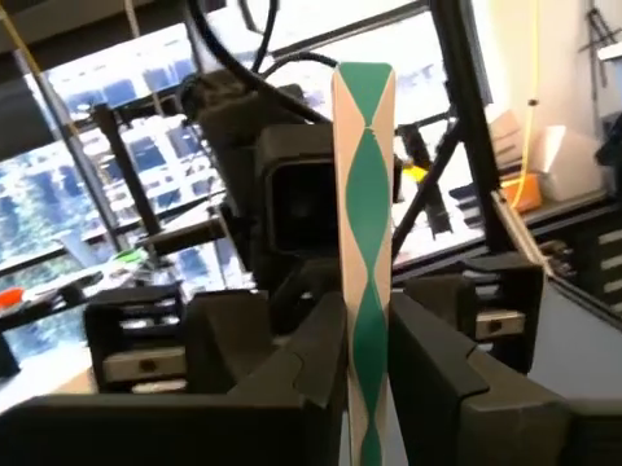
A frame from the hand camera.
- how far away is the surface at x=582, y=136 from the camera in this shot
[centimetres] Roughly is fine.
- Roughly 297 centimetres.
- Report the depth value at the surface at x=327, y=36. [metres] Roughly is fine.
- Roughly 3.04 metres.
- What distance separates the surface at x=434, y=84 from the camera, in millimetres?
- Roughly 3171 millimetres.
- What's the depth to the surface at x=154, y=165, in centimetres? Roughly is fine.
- Roughly 312 centimetres.
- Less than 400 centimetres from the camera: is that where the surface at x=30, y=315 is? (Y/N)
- Y.
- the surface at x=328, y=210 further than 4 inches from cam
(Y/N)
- Y.
